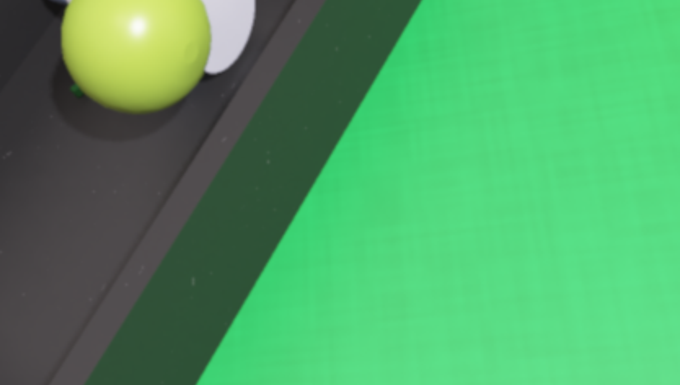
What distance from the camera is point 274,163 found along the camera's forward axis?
37.8cm

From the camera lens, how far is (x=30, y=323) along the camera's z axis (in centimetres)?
41.0

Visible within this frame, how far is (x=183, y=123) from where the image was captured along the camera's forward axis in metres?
0.447

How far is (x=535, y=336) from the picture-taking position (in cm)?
36.6

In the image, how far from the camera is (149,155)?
0.442 meters

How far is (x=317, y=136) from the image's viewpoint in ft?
1.326

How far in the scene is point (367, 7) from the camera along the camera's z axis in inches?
15.96

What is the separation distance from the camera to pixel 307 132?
39.5 cm

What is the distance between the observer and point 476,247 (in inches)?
15.28
